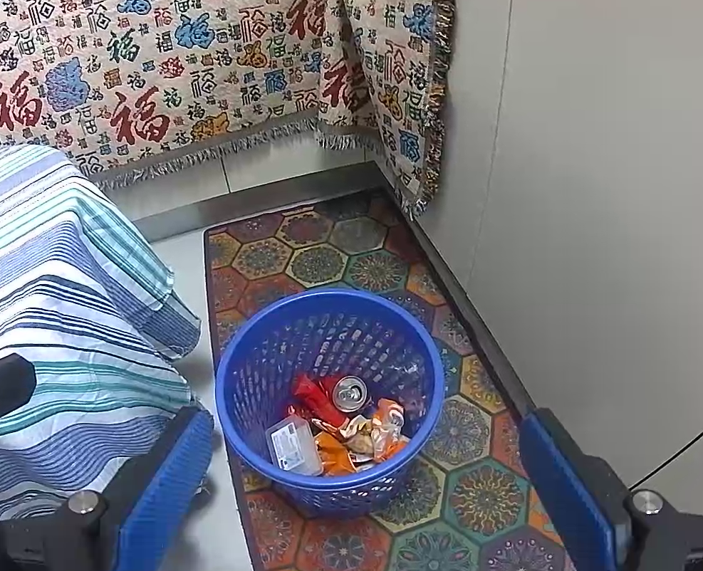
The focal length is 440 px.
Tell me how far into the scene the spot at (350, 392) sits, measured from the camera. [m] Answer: 0.607 m
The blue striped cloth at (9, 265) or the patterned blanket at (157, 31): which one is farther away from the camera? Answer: the patterned blanket
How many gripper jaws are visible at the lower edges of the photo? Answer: Two gripper jaws are visible.
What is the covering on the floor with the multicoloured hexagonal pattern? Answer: A floor mat.
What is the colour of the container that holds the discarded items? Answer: The container is blue.
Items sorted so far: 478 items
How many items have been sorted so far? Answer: 478 items.
